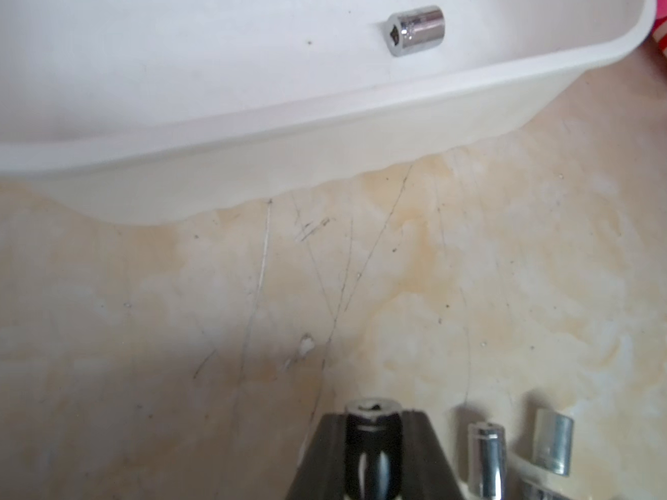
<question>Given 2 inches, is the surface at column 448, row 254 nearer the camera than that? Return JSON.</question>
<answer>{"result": false}</answer>
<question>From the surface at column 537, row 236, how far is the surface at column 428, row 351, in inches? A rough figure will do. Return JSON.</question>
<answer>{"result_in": 3}</answer>
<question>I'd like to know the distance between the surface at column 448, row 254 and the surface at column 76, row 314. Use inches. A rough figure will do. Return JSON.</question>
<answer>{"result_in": 6}</answer>
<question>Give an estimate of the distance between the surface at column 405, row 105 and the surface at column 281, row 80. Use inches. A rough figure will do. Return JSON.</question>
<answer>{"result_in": 4}</answer>
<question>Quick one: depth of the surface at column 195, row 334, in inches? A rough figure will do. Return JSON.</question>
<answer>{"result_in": 5}</answer>
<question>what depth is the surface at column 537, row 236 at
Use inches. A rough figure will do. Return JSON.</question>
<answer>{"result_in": 6}</answer>
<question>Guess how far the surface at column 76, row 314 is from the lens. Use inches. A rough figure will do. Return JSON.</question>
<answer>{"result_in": 5}</answer>
